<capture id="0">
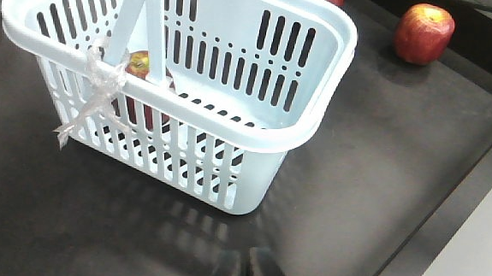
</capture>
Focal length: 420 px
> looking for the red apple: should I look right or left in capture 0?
right
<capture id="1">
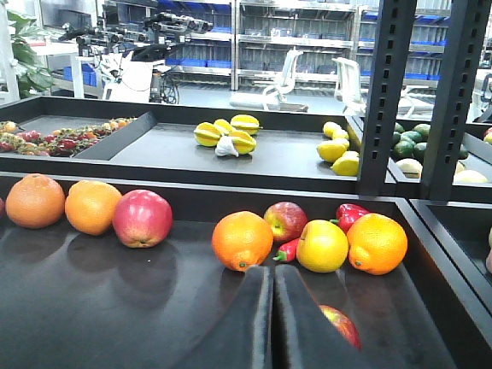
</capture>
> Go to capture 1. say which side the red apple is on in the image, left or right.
left
